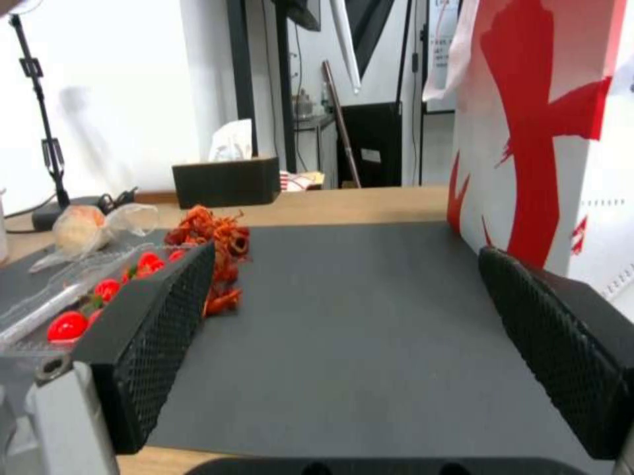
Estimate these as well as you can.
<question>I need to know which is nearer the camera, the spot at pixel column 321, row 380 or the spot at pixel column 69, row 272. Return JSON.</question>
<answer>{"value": "spot at pixel column 321, row 380"}</answer>
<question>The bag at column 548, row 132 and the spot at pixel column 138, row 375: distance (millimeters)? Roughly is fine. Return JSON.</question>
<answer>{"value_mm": 309}</answer>
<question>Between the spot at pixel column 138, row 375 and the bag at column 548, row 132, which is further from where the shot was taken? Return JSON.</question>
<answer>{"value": "bag at column 548, row 132"}</answer>
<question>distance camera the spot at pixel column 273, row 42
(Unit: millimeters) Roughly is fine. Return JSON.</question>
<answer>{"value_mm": 1275}</answer>
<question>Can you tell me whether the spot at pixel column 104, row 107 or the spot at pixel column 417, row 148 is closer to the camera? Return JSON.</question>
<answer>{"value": "spot at pixel column 104, row 107"}</answer>
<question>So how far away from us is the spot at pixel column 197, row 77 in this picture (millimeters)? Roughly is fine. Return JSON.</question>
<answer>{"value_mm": 843}</answer>
